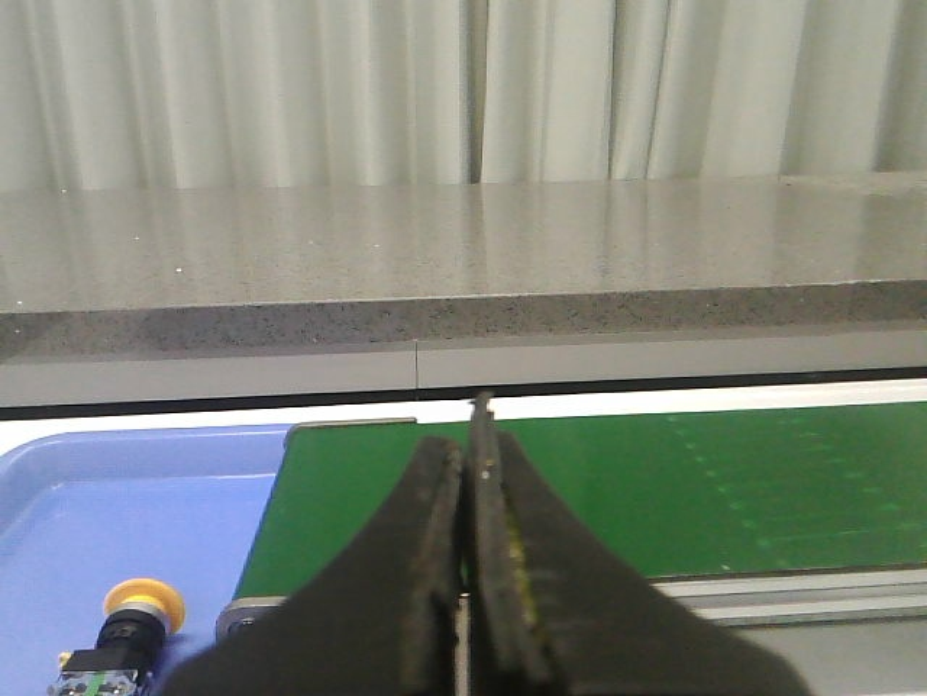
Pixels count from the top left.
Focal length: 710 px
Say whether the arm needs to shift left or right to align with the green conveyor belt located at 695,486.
Going by the photo, right.
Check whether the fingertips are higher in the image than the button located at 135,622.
Yes.
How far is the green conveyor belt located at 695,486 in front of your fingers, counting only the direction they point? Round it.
Roughly 22 cm.
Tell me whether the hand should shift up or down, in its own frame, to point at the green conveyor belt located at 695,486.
Move the gripper down.
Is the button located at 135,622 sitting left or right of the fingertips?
Left, I think.
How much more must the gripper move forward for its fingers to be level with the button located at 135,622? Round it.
17 cm forward.
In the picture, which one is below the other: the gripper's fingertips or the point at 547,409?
In the picture, the gripper's fingertips are below the point at 547,409.
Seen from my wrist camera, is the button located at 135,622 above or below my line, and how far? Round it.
18 cm down relative to the gripper axis.
